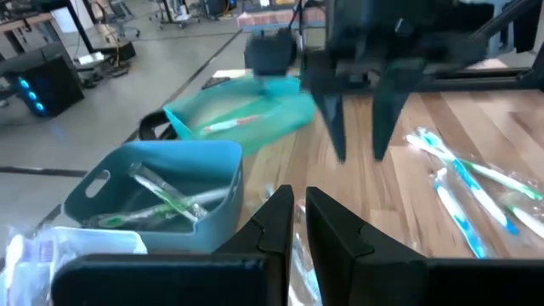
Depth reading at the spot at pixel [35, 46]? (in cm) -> Around 326 cm.
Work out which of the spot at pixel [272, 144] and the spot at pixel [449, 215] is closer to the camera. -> The spot at pixel [449, 215].
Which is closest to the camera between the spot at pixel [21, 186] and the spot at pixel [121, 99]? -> The spot at pixel [21, 186] is the nearer one.
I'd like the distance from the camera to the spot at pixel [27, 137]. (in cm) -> It's 260 cm away.
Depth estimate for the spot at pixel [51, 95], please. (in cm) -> It's about 289 cm away.
